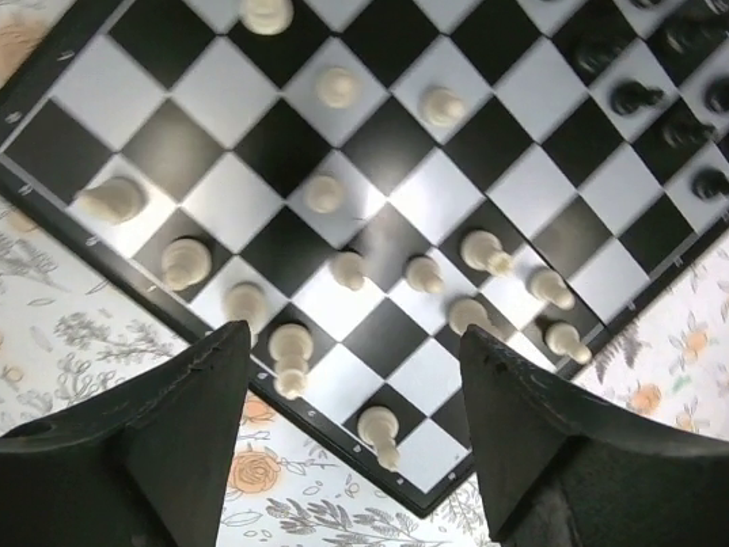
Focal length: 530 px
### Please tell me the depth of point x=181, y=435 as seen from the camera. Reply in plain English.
Point x=181, y=435 sits 93 millimeters from the camera.

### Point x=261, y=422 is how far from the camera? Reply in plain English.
Along the camera's viewing axis, point x=261, y=422 is 274 millimeters out.

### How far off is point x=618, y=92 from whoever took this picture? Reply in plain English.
Looking through the camera, point x=618, y=92 is about 231 millimeters away.

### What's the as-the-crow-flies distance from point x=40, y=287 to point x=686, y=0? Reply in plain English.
Point x=686, y=0 lies at a distance from point x=40, y=287 of about 313 millimeters.

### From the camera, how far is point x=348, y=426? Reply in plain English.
Point x=348, y=426 has a depth from the camera of 264 millimeters.

